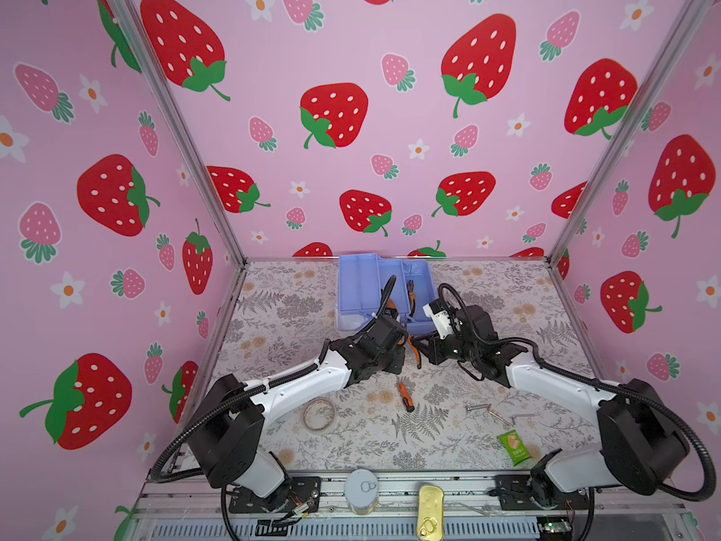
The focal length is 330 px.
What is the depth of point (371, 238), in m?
1.206
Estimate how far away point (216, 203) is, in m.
1.053
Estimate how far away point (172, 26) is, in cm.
72.7
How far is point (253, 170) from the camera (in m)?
1.004
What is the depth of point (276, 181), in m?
1.031
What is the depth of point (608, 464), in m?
0.476
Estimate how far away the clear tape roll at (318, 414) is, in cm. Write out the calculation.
Edge pixels: (307, 426), (330, 403)
True size ≈ 8.2 cm
Size in the image = √((330 - 307)² + (426 - 403)²) = 33 px
Distance = focal length × true size / size in the image = 330 × 8.2 / 33 = 82.0 cm
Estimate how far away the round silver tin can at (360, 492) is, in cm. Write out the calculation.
Edge pixels: (344, 492), (377, 492)
True size ≈ 7.2 cm
Size in the image = 377 - 344 = 33 px
Distance = focal length × true size / size in the image = 330 × 7.2 / 33 = 72.0 cm
